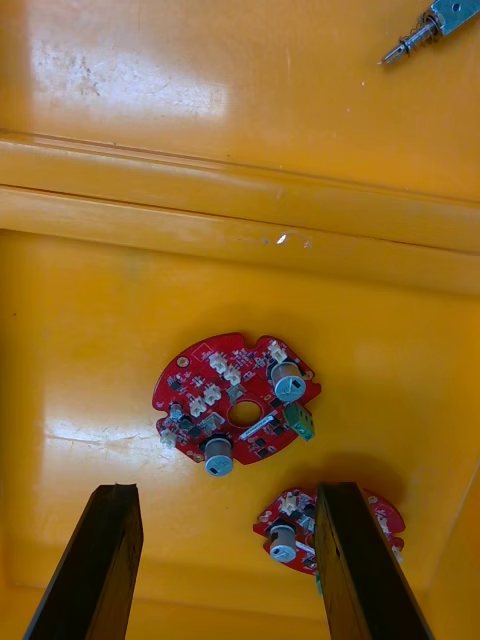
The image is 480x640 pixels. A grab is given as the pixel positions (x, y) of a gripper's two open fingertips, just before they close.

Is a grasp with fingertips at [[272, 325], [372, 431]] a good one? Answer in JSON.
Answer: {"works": false, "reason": "slips"}

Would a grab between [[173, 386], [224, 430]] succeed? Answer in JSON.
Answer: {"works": false, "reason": "too_narrow"}

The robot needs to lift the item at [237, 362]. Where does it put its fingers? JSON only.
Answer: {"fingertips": [[223, 312], [333, 418]]}

